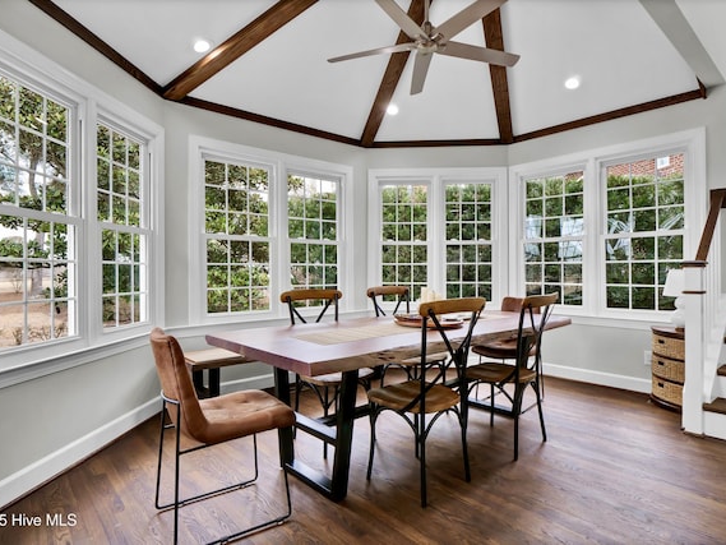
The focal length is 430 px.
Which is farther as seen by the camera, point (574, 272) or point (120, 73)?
point (574, 272)

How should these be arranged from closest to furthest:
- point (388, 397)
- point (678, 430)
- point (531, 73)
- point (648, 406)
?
point (388, 397), point (678, 430), point (648, 406), point (531, 73)

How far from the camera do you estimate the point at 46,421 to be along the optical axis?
2514mm

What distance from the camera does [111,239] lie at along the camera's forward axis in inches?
128

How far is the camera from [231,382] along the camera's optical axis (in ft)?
13.6

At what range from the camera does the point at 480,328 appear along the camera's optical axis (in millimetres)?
2763

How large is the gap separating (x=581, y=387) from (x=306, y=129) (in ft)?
12.9

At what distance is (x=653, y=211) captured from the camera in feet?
13.7

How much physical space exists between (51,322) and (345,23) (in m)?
3.27

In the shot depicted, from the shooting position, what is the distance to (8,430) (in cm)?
228

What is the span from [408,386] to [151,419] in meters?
2.26

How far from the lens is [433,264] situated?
5262 millimetres

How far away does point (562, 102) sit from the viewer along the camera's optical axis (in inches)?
177

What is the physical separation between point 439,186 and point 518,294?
1.58 metres

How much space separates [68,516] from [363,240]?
147 inches

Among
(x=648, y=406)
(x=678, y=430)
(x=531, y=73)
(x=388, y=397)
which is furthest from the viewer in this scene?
(x=531, y=73)

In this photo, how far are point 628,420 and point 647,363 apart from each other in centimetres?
97

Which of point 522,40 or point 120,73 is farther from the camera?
point 522,40

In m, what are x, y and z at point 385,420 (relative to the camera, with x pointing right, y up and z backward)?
(0.18, -1.17, -3.43)

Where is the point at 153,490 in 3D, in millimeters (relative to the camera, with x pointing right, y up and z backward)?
(-1130, -1179, -2354)

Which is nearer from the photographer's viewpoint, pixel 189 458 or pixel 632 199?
pixel 189 458

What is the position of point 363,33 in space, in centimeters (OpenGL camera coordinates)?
(0, 220, -399)

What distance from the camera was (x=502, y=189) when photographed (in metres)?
5.16
